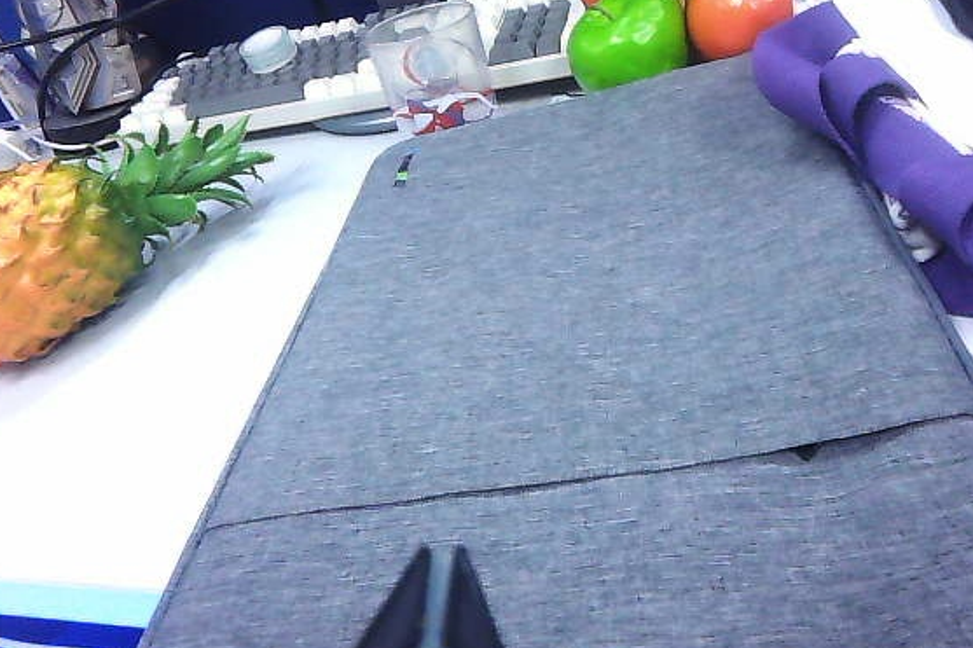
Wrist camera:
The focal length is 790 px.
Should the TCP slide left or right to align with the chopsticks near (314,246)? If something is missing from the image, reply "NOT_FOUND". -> NOT_FOUND
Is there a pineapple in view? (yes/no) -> Yes.
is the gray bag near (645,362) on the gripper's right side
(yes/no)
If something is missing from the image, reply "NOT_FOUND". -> Yes.
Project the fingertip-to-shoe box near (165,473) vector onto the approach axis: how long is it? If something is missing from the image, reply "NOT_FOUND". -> NOT_FOUND
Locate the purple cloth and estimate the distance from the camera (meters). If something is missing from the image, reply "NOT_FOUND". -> (944,170), 0.30 metres
